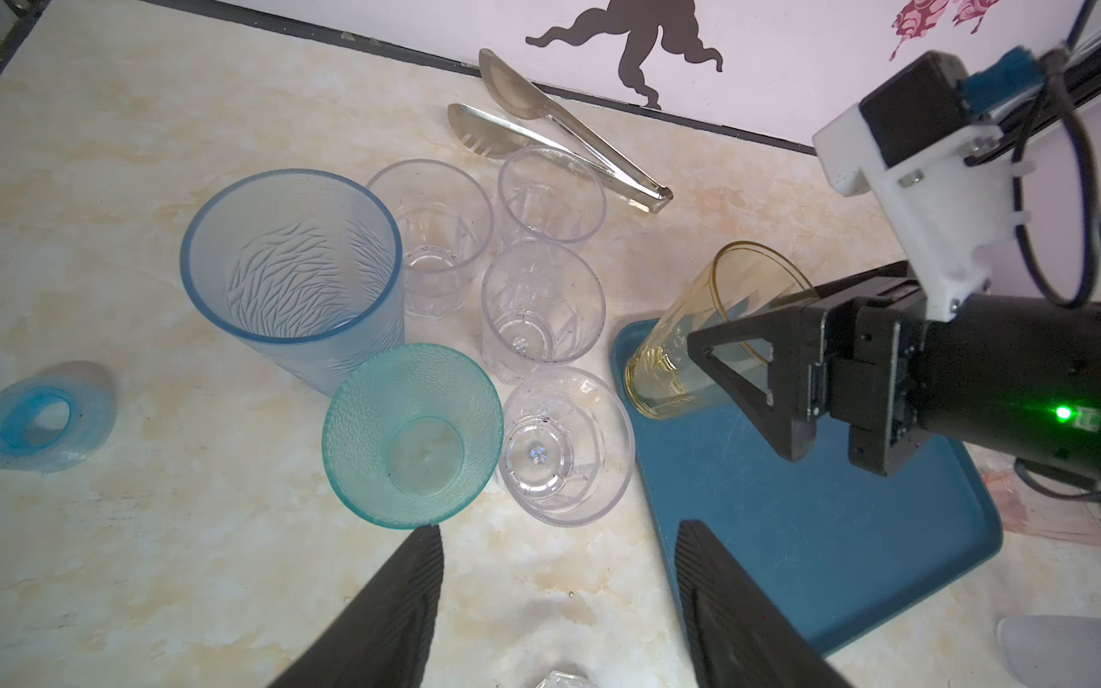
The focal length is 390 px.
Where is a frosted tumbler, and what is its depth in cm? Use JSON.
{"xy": [292, 245], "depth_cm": 21.1}
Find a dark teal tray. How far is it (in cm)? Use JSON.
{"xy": [850, 543], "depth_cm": 34.1}
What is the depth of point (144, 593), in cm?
21.3
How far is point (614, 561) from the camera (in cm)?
28.6
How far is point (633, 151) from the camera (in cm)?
45.7
